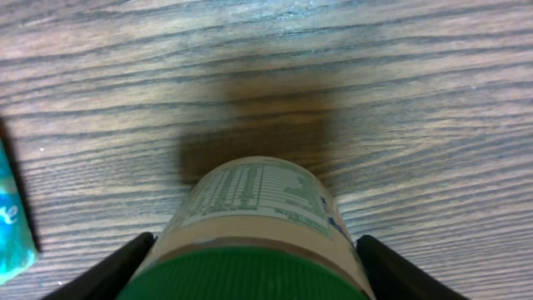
<question>To bring the camera into contact with one of the green-lidded jar @ 254,242 or the small teal packet @ 17,246, which needs less travel? Answer in JSON.</question>
<answer>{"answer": "the green-lidded jar"}</answer>
<question>In the camera's image, would moving the small teal packet @ 17,246 straight to the left head it toward the green-lidded jar @ 254,242? Answer in JSON.</question>
<answer>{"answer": "no"}</answer>
<question>If x increases rightward in the image, is the image x of the green-lidded jar @ 254,242 minus the image x of the small teal packet @ 17,246 positive or negative? Answer in JSON.</question>
<answer>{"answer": "positive"}</answer>
